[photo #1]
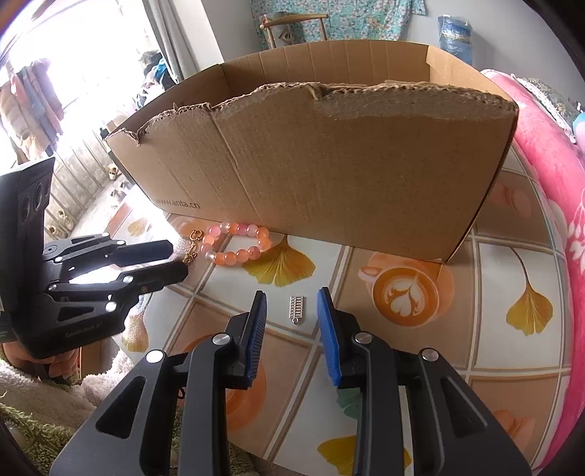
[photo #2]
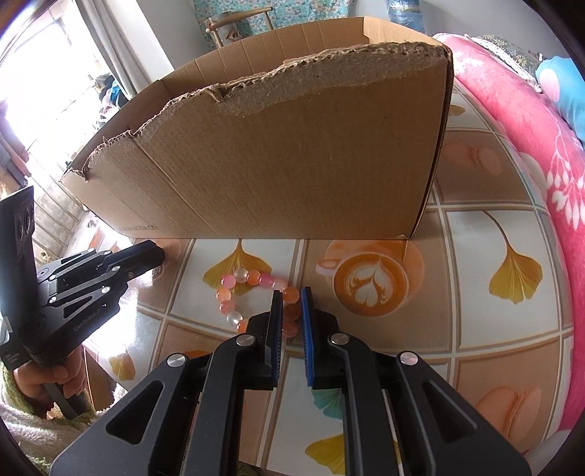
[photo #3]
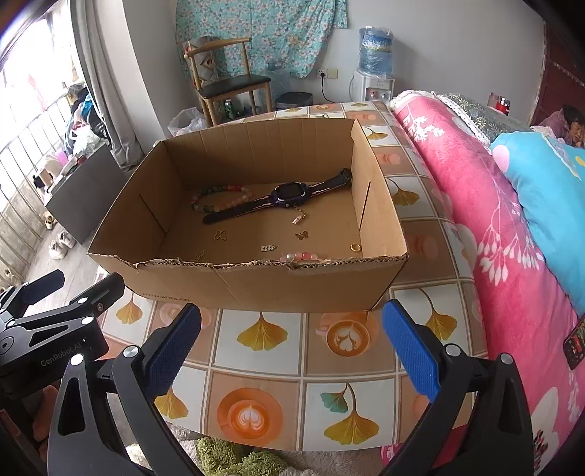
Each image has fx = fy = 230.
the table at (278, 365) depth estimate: 0.204 metres
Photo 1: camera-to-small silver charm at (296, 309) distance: 0.137 metres
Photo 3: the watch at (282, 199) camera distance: 0.317 metres
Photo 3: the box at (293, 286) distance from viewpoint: 0.173 metres
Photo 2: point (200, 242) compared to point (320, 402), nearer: Point (320, 402)
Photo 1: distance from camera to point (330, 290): 0.139 metres
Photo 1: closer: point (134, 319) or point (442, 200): Point (442, 200)
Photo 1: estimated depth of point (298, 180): 0.119 metres
